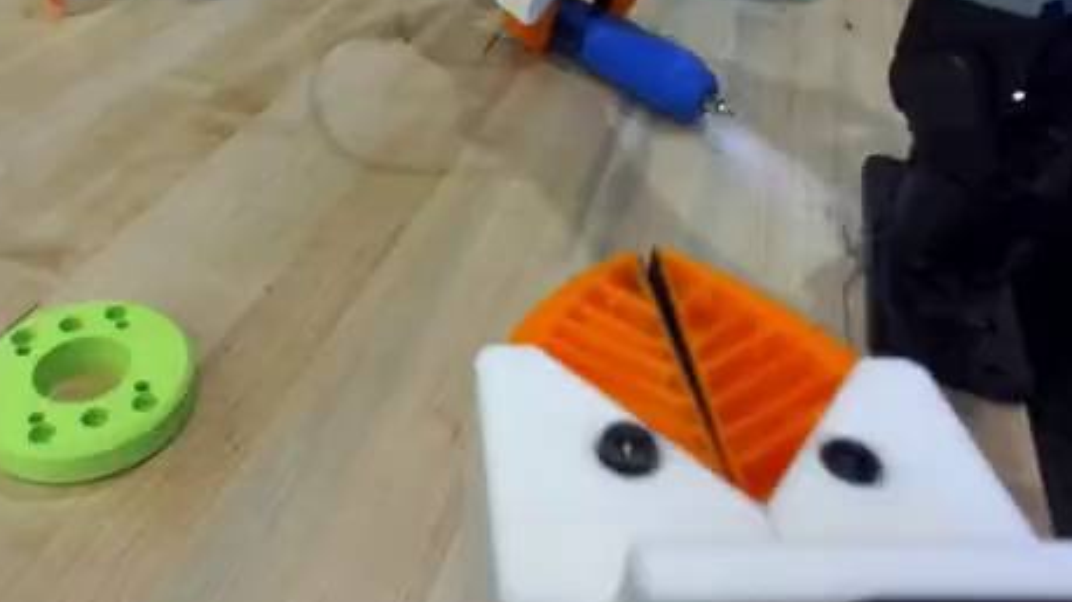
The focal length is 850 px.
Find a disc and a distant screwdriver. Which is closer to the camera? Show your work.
Disc: at (80, 382), depth ≈ 36.5 cm
Distant screwdriver: at (637, 57), depth ≈ 58.3 cm
Depths: 36.5 < 58.3
Closer to the camera: disc
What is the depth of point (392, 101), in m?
0.59
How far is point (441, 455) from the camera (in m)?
0.35
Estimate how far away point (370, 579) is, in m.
0.30
